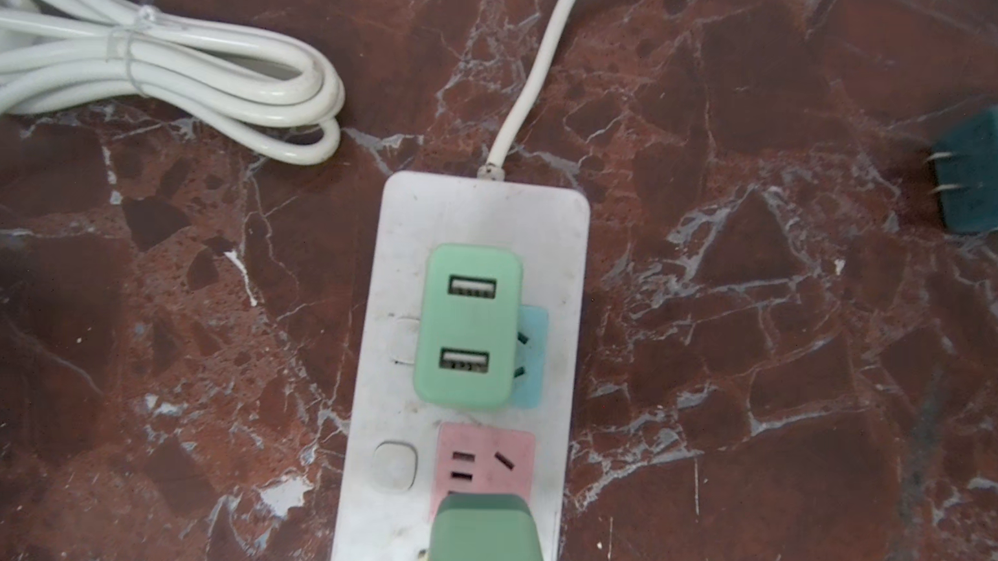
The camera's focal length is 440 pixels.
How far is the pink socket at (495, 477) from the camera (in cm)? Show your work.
Actual span ≈ 3.4 cm
Edge pixels: (435, 471), (532, 482)
Apparent span = √((532 - 435)² + (482 - 471)²) = 98 px
Distance = focal length × actual span / apparent span = 440 × 3.4 / 98 = 15.3 cm
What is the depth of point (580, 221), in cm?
16.2
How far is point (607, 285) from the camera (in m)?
0.190
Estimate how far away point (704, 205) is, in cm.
19.3
